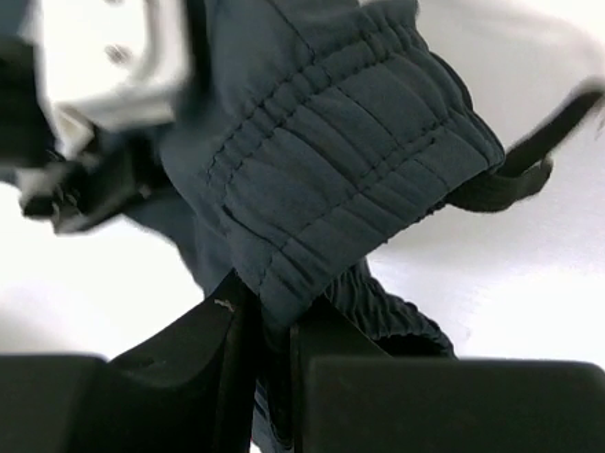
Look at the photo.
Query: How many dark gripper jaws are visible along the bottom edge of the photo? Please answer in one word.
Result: Two
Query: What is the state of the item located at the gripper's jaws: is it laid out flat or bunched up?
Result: Bunched up
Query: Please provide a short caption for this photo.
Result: Gripper with dark stitched fabric
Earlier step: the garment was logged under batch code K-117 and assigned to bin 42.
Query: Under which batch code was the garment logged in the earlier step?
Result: The garment was logged under batch code K-117.
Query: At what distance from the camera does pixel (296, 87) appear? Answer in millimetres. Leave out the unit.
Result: 114
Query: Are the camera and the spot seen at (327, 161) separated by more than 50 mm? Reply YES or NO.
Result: YES.
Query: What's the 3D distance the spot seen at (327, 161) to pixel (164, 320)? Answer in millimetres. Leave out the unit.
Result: 329
